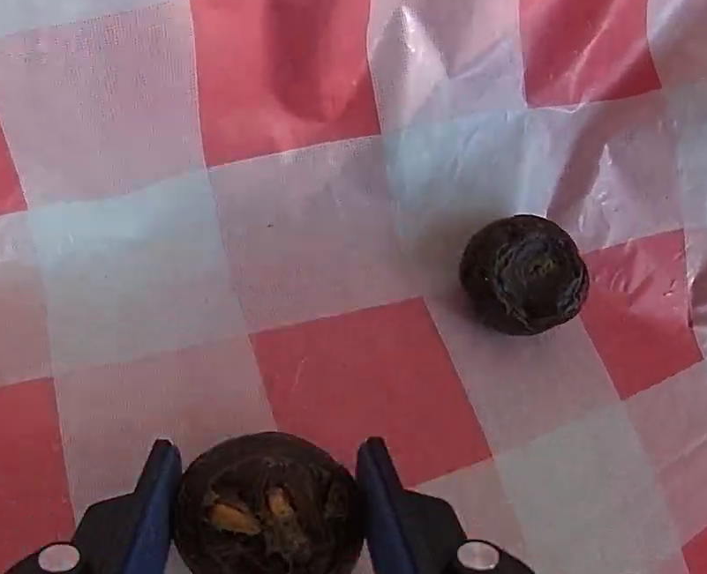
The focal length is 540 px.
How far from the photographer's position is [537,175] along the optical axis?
17.7 centimetres

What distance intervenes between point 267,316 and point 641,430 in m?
0.135

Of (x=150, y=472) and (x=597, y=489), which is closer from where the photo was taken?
(x=150, y=472)

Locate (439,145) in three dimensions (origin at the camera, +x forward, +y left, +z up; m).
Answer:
(0.165, -0.028, 0.044)

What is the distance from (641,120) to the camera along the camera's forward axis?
0.550 ft

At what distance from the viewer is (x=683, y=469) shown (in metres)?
0.164

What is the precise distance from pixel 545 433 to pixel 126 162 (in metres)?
0.146

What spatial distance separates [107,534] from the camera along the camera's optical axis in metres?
0.077

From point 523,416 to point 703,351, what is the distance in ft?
0.303

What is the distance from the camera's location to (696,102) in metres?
0.160

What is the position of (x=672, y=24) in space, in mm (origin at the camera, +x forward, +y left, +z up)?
(151, -115, 92)

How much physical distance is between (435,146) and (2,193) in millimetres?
126

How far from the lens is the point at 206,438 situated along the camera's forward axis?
0.451ft

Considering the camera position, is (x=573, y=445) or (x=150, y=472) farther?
(x=573, y=445)

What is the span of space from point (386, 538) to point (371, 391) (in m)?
0.068

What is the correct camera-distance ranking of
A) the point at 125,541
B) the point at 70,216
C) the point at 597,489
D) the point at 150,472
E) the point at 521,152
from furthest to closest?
the point at 521,152 → the point at 597,489 → the point at 70,216 → the point at 150,472 → the point at 125,541

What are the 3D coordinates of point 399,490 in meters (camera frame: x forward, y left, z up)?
(0.097, -0.009, -0.038)

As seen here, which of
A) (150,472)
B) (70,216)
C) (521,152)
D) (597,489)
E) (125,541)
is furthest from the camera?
(521,152)

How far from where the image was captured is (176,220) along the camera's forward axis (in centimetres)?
14.7

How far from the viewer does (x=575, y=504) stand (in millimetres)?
149

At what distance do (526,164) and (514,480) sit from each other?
102 mm

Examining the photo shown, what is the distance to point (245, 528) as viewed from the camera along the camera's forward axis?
95 mm

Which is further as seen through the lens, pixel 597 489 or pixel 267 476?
pixel 597 489
